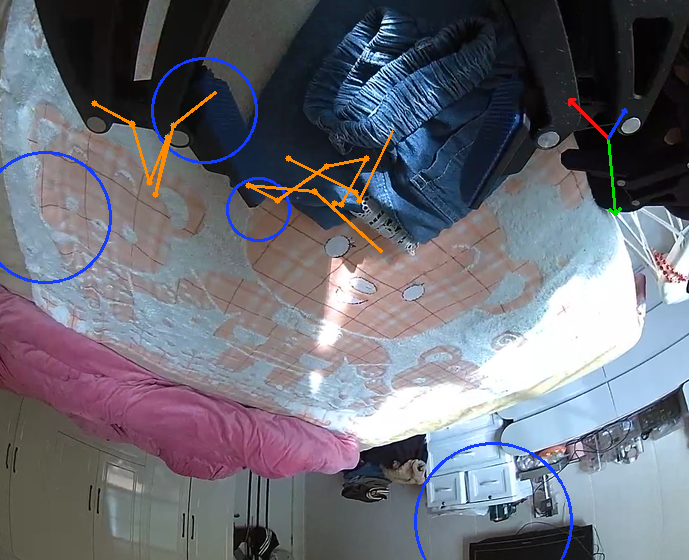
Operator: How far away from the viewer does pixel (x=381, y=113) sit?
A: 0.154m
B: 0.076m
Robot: A
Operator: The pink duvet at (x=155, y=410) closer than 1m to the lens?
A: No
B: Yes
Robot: B
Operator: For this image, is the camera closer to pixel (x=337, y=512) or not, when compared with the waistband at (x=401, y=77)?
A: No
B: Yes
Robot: A
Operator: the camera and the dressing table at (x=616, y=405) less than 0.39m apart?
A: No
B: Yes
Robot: A
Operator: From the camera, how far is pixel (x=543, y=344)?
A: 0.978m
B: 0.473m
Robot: B
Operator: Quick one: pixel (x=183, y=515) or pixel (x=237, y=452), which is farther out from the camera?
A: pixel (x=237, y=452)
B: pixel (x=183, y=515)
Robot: B
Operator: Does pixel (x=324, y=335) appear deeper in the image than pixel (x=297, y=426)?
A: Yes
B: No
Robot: B
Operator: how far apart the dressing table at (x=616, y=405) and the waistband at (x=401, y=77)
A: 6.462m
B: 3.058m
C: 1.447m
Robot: C
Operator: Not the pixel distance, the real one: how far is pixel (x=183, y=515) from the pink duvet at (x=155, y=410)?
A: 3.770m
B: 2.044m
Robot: B
